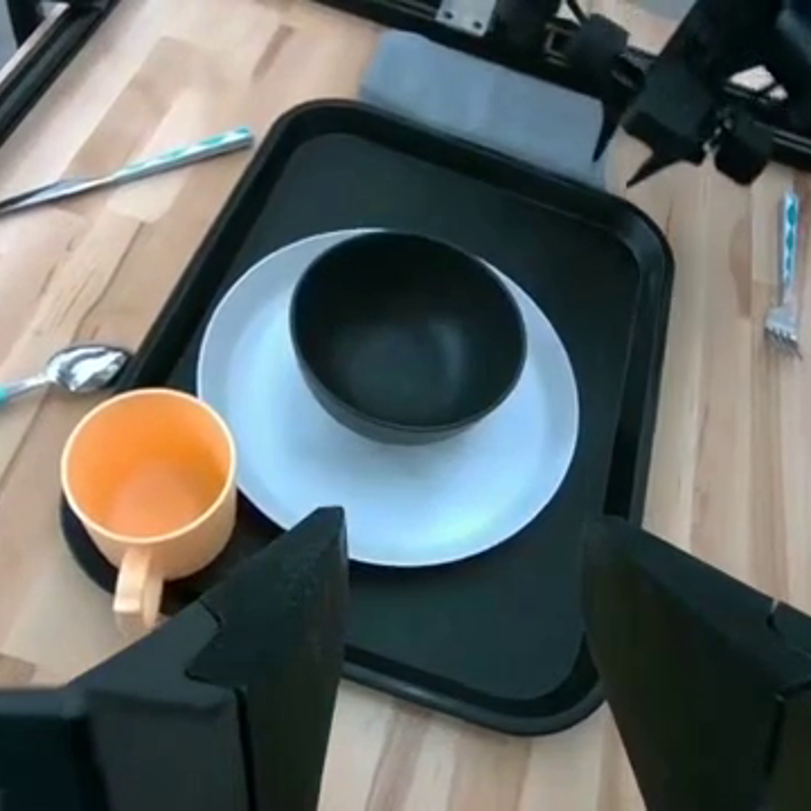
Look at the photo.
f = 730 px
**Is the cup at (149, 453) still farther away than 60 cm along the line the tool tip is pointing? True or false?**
false

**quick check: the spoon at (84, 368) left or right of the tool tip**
Compared with the jaws, the spoon at (84, 368) is off to the left.

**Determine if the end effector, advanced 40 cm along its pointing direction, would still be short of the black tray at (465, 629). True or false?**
false

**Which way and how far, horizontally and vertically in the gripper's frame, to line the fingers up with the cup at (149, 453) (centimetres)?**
In the tool frame, pointing the fingers straight at the cup at (149, 453) calls for a shift of 16.0 cm left and 11.7 cm down.

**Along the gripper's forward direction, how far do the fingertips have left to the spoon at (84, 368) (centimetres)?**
The axial distance from the jaws to the spoon at (84, 368) is 36.4 cm.

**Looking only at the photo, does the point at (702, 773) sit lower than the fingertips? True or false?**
True.

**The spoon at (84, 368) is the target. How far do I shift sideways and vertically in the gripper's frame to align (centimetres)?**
To center the spoon at (84, 368) on the tool axis, the gripper moves 21.8 cm left and 8.0 cm down.

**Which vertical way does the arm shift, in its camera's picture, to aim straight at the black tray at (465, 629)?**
In the camera picture, the vertical way to aim at the black tray at (465, 629) is down.

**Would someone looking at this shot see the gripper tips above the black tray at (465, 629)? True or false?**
True.

